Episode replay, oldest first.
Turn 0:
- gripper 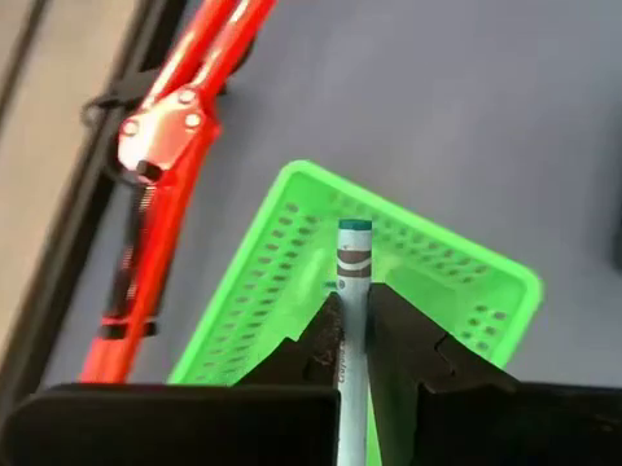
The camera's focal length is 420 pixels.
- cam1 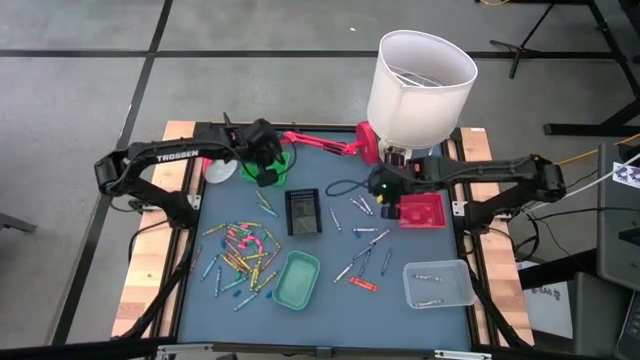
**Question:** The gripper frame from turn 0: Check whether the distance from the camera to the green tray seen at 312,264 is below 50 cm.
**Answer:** yes

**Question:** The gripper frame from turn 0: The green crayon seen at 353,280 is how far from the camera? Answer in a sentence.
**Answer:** From where the picture was taken, the green crayon seen at 353,280 is about 10.2 cm away.

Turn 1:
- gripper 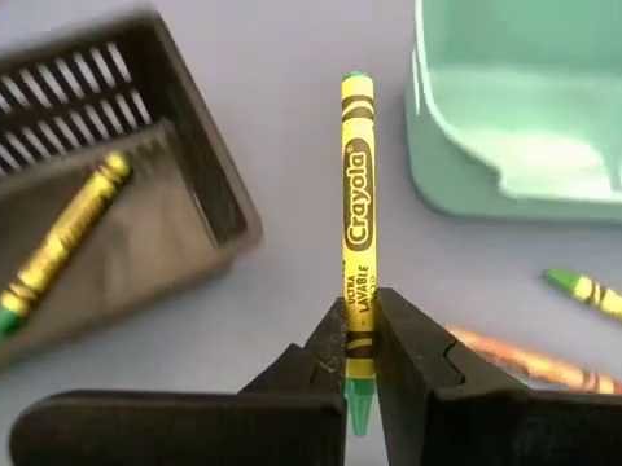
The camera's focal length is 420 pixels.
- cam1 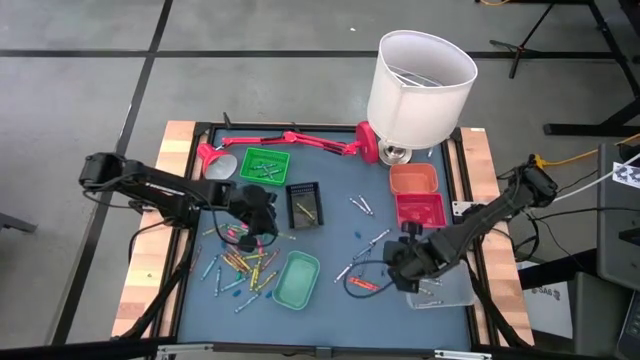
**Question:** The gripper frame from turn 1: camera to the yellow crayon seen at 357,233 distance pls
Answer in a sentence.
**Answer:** The yellow crayon seen at 357,233 has a depth from the camera of 10.1 cm.

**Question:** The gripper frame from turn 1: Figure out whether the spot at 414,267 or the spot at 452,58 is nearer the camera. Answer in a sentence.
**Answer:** In the comparison between the spot at 452,58 and the spot at 414,267, the closer to the camera is the spot at 414,267.

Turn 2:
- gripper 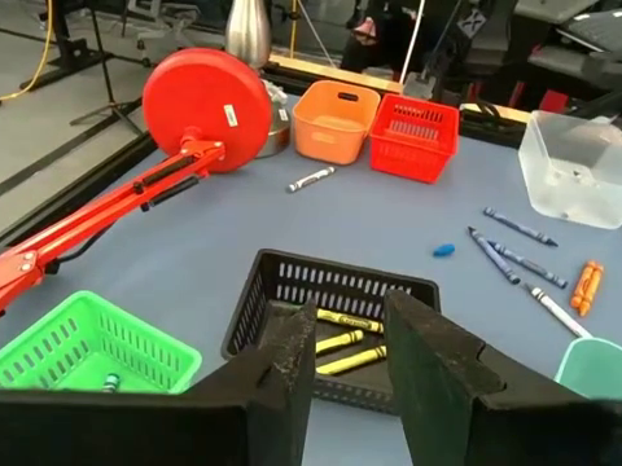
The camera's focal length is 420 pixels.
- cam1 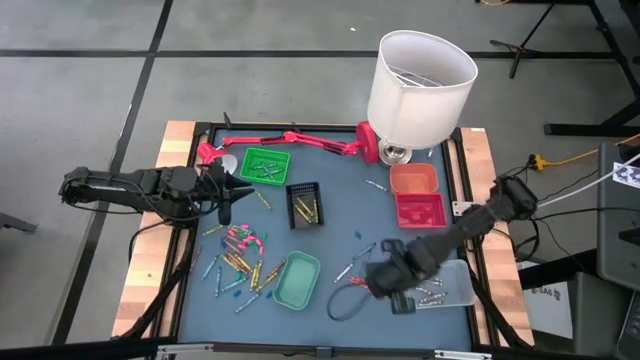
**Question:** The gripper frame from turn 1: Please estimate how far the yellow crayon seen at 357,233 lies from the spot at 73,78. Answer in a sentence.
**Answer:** The distance of the yellow crayon seen at 357,233 from the spot at 73,78 is about 14.6 cm.

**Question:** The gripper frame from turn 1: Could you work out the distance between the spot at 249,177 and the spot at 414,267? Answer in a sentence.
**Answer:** Going straight from the spot at 249,177 to the spot at 414,267 covers 8.7 cm.

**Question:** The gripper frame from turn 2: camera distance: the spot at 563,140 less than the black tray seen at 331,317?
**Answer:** no

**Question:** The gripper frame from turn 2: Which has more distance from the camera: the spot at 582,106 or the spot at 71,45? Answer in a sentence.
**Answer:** Depth comparison of the spot at 71,45 and the spot at 582,106: the farther is the spot at 71,45.

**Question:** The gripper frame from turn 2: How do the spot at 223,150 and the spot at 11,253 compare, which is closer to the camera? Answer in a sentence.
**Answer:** Of the spot at 223,150 and the spot at 11,253, nearest the camera position is the spot at 11,253.

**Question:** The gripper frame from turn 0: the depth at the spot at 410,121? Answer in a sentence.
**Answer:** In camera coordinates, the spot at 410,121 has a depth of 23.3 cm.

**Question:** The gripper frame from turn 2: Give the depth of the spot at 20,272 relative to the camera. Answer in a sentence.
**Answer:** The spot at 20,272 lies at roughly 31.7 cm from the camera.

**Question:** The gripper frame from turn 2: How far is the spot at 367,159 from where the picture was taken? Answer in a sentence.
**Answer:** The distance between the lens and the spot at 367,159 is 60.2 cm.

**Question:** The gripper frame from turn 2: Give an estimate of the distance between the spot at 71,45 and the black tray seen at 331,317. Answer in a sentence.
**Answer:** The black tray seen at 331,317 lies at a distance from the spot at 71,45 of about 297.3 cm.

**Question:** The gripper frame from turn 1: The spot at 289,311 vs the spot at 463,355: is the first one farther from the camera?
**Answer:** yes

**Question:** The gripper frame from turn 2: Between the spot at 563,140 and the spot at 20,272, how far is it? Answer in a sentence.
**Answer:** The spot at 20,272 and the spot at 563,140 sit about 71.5 cm from each other.

